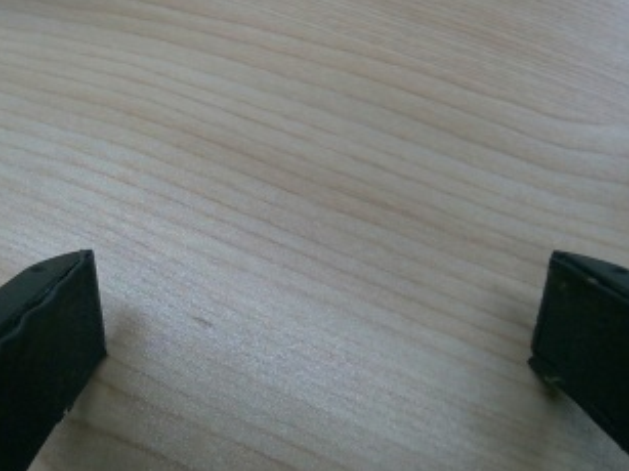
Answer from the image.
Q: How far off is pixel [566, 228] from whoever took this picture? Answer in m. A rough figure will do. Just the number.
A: 0.11
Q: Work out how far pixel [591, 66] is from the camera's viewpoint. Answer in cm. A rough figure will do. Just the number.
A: 14
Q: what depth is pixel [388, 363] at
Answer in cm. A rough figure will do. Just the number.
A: 9
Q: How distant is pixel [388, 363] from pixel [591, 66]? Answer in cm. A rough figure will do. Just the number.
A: 11
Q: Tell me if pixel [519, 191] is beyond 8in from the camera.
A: no
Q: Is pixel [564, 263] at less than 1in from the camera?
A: no
